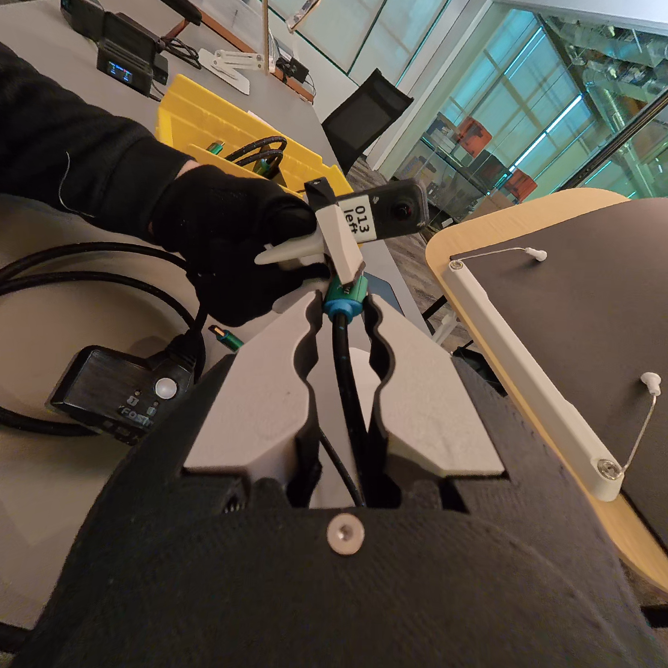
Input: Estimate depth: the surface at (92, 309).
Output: 254 mm
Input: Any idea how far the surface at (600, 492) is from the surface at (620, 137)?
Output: 1841 mm
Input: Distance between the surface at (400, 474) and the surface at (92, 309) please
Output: 286 mm
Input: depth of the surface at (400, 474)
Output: 72 mm
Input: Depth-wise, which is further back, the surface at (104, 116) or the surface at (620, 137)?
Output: the surface at (620, 137)
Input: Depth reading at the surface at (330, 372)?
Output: 366 mm
